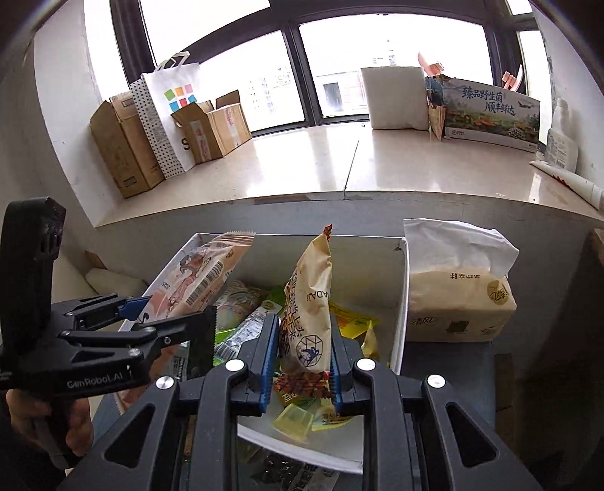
Please report the distance between the lens and the tan snack bag located at <308, 302>. I need it in centimetres. A rough figure will do. Spell it out.

Ten centimetres.

Please compare pixel <252, 409> and pixel <232, 345> and say which is nearer to the camera.

Pixel <252, 409>.

Of the two, pixel <440, 365> and pixel <353, 304>, which is closest to the camera?

Pixel <440, 365>.

How much is the distance from the tan snack bag located at <308, 302> to pixel <353, 304> in centimetres? A rough figure will do. Spell it out.

Twenty-two centimetres.

How do pixel <344, 432> and pixel <307, 143> compare, which is closer to the camera?

Pixel <344, 432>.

